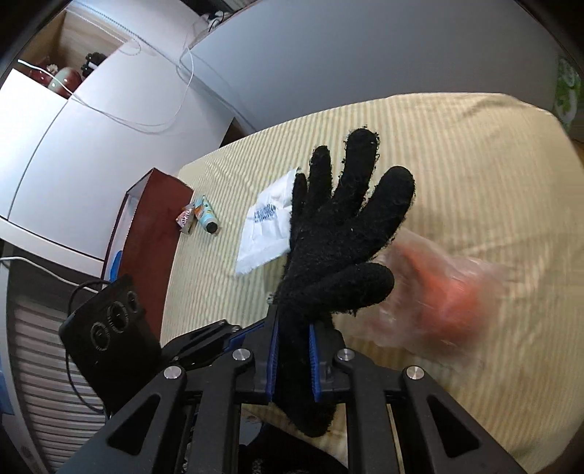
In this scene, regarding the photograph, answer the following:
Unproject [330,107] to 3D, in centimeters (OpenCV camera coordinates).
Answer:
(11.8, -45.7, 59.5)

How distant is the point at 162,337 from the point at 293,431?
0.279 m

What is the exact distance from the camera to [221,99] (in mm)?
609

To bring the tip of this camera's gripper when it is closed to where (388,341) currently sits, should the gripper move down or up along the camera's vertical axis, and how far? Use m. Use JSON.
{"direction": "down", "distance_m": 0.031}

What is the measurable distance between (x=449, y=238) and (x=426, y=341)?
8.6cm

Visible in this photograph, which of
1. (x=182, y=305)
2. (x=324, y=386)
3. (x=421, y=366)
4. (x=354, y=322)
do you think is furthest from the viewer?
(x=182, y=305)

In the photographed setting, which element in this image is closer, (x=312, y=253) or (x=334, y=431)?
(x=312, y=253)

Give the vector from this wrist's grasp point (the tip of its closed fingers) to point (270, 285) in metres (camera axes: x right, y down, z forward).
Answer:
(-0.025, -0.002, 0.107)

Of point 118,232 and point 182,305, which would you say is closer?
point 182,305

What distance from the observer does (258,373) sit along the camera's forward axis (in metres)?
0.065

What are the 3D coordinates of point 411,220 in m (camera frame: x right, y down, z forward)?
(0.104, -0.028, 0.179)

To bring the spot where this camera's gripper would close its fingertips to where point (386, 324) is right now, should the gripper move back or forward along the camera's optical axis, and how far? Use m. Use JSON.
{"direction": "forward", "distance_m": 0.024}

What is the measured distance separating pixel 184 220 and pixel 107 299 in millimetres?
274

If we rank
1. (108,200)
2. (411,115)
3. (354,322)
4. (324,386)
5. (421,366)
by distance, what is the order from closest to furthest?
(324,386) → (421,366) → (354,322) → (411,115) → (108,200)

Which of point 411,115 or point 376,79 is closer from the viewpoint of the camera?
point 411,115

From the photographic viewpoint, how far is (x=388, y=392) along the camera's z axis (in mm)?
59

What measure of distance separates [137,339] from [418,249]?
0.220 meters

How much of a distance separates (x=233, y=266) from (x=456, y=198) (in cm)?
26.0

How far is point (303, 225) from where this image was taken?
13.0 centimetres

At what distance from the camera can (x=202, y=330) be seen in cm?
16.9

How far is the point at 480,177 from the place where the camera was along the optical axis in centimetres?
14.9

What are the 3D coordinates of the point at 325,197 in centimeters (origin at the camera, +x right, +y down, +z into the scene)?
(1.9, -3.3, 12.9)

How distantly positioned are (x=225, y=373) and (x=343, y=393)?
0.038 metres

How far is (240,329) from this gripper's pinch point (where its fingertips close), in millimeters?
58

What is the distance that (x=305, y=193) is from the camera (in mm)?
139

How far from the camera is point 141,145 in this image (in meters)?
0.431

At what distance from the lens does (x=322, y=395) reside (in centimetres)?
5.9
